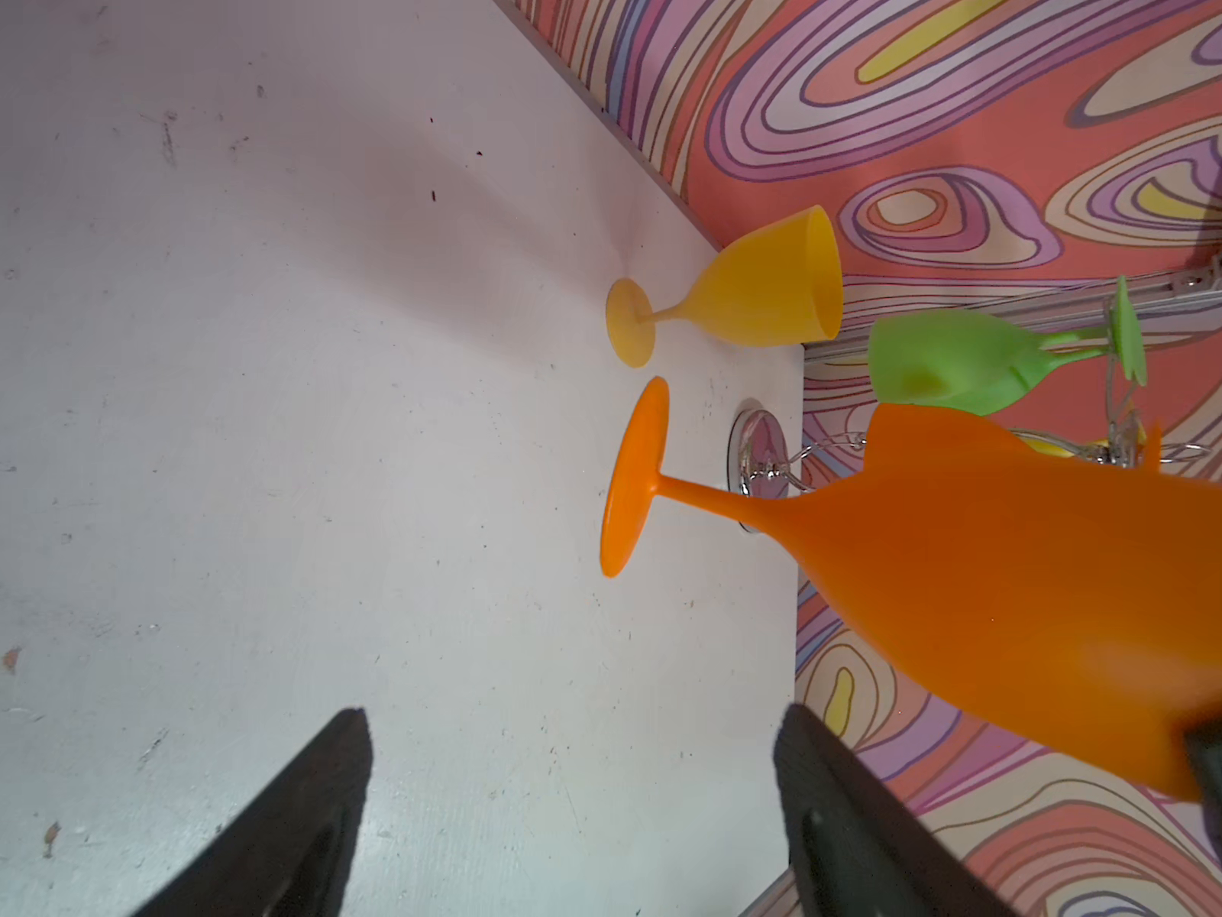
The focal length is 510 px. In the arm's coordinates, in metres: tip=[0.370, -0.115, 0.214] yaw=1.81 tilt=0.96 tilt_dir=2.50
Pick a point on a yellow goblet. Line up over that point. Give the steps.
Yellow goblet: pixel (767, 294)
Where the gripper would land: (221, 602)
Error right in the image ~ 0.273 m
Error up in the image ~ 0.170 m
Image right, in the arm's axes = (cos(yaw), sin(yaw)) = (cos(1.81), sin(1.81)) = (-0.237, 0.972)
Image up, in the arm's axes = (-sin(yaw), cos(yaw)) = (-0.972, -0.237)
Move = error right * image right + error up * image up = 0.273 * (-0.237, 0.972) + 0.170 * (-0.972, -0.237) = (-0.230, 0.225) m
Target = tip + move = (0.370, -0.115) + (-0.230, 0.225) = (0.140, 0.110) m
Distance to move = sqrt((-0.230)**2 + 0.225**2) = 0.322 m
Lined up already (within 0.02 m)? 0.322 >= 0.02, so no
